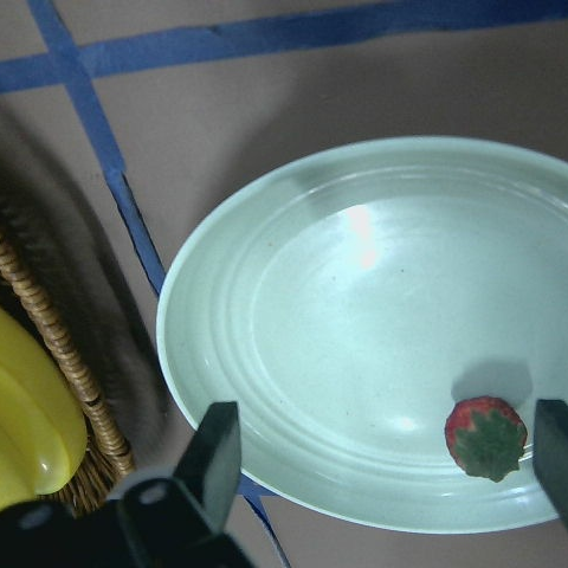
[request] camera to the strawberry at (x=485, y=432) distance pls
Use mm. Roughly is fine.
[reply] approximately 212 mm
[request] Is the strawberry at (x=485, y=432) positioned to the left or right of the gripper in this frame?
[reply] right
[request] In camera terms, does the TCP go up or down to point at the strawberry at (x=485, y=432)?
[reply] down
